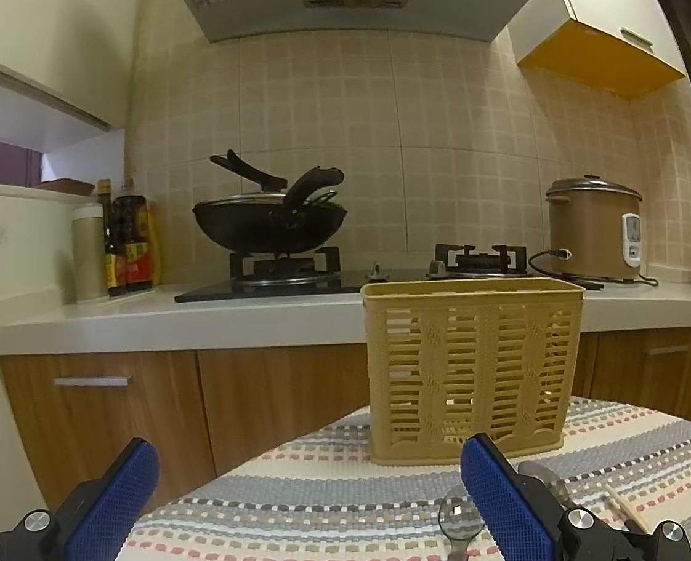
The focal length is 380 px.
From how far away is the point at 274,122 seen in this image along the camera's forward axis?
39.16 inches

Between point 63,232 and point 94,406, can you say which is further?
point 63,232

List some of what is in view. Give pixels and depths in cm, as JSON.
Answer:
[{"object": "striped mat", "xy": [249, 518], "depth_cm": 22.4}]

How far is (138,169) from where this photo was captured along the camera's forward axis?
0.976m

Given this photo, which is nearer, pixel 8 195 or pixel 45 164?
pixel 8 195

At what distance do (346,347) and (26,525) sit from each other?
421 mm

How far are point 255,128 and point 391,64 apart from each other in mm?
443

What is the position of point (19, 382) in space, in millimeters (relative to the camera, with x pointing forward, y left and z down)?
(434, 533, 147)

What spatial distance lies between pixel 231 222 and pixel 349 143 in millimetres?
511

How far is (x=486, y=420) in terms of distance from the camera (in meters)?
0.276

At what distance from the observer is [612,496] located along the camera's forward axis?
20.0 centimetres

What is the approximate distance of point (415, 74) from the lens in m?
1.003

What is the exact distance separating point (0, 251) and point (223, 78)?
2.567ft

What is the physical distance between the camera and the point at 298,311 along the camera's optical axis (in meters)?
0.443

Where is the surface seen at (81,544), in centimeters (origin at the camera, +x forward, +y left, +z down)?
(4.9, 5.4, 5.2)

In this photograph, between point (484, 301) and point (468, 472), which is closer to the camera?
point (468, 472)

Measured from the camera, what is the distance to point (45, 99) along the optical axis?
0.598 metres

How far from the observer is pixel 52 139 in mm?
827
